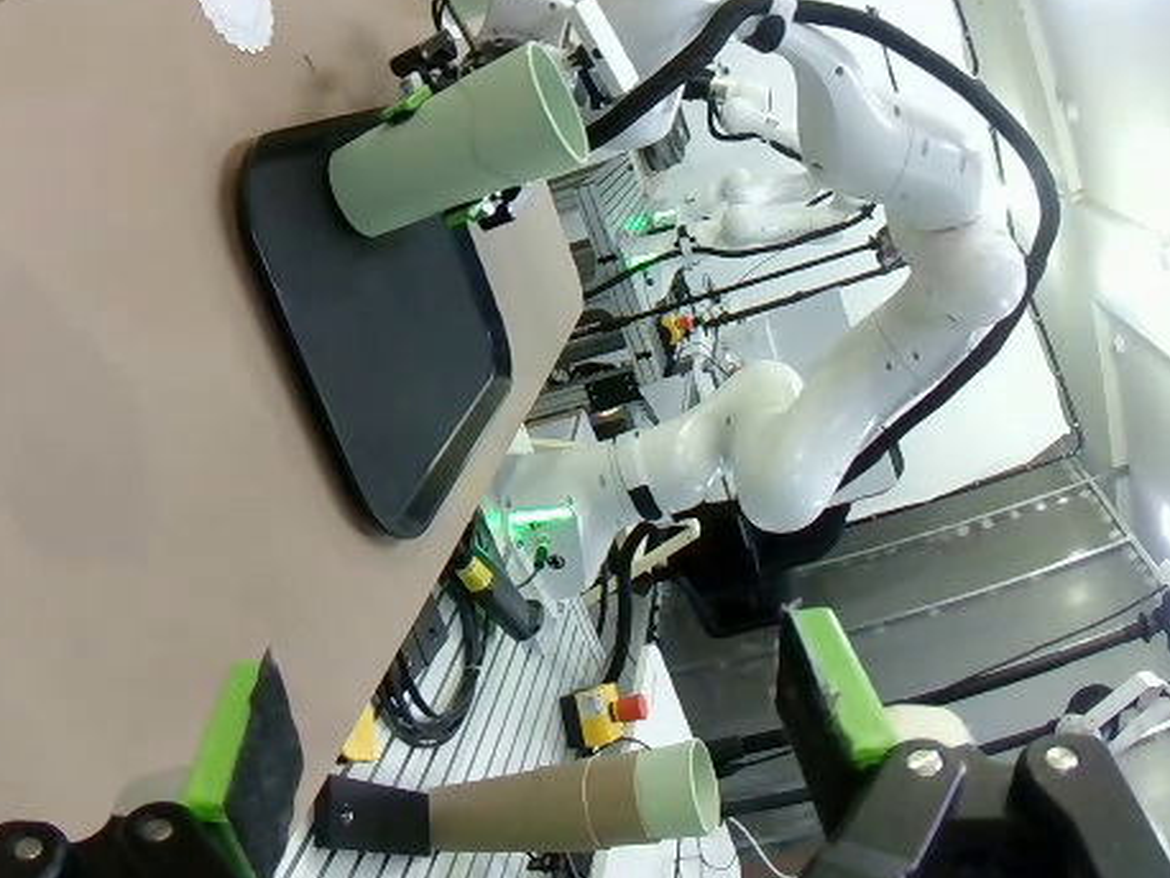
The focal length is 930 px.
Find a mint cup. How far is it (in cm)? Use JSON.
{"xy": [509, 126], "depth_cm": 54.4}
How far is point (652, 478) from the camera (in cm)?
102.4
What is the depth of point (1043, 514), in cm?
359.6
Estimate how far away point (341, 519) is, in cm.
50.3
